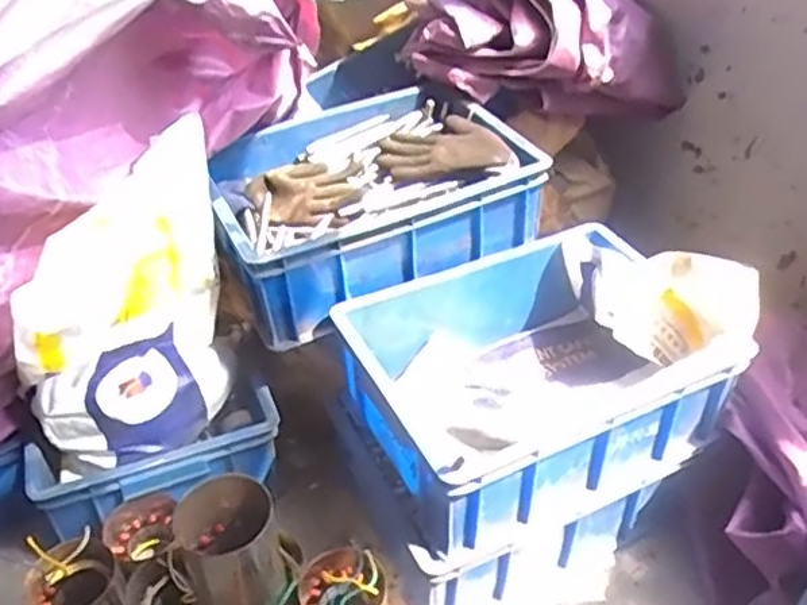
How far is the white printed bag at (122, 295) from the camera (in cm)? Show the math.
Edges: (157, 135), (192, 441)
True size ≈ 34.9 cm
Apparent size = √((192 - 157)² + (441 - 135)²) = 308 px
Focal length ≈ 780 px
Distance = focal length × true size / apparent size = 780 × 34.9 / 308 = 88.4 cm
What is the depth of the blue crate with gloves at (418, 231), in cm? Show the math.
Edges: (250, 299), (552, 161)
True size ≈ 44.5 cm
Apparent size = √((552 - 250)² + (299 - 161)²) = 332 px
Distance = focal length × true size / apparent size = 780 × 44.5 / 332 = 104.5 cm
